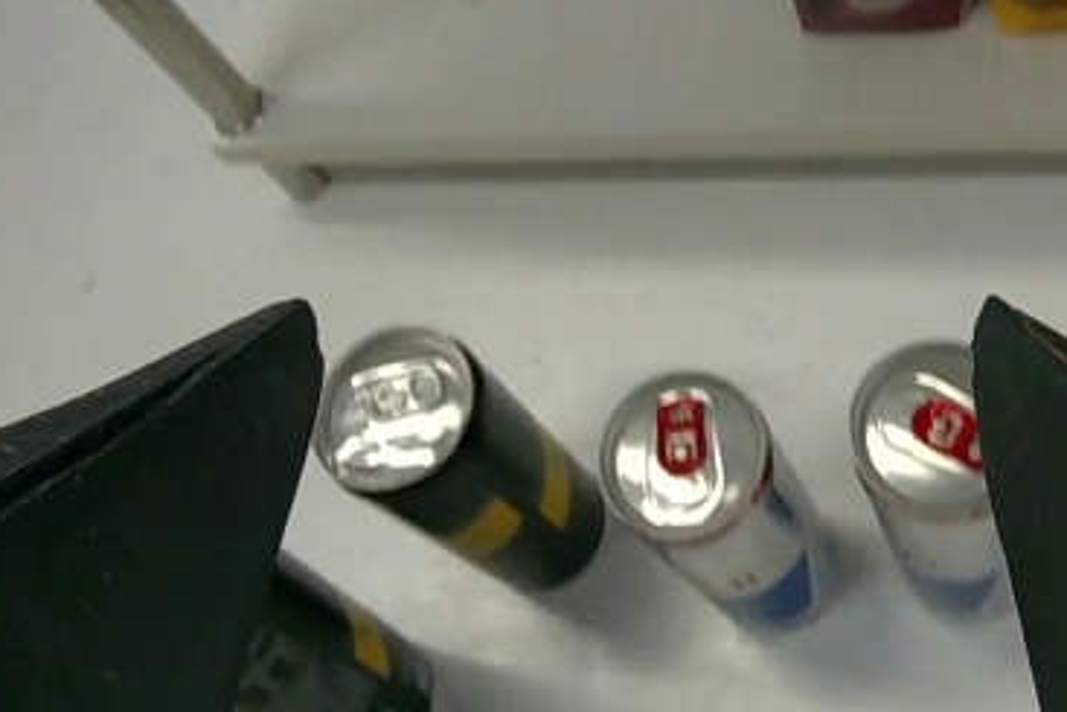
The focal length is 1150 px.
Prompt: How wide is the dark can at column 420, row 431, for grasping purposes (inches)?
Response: 2.1

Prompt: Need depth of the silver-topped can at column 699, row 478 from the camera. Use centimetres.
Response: 33.0

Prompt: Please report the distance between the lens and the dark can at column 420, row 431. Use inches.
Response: 13.7

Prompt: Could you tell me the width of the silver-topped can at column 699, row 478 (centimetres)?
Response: 4.4

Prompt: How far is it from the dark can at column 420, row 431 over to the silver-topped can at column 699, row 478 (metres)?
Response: 0.088

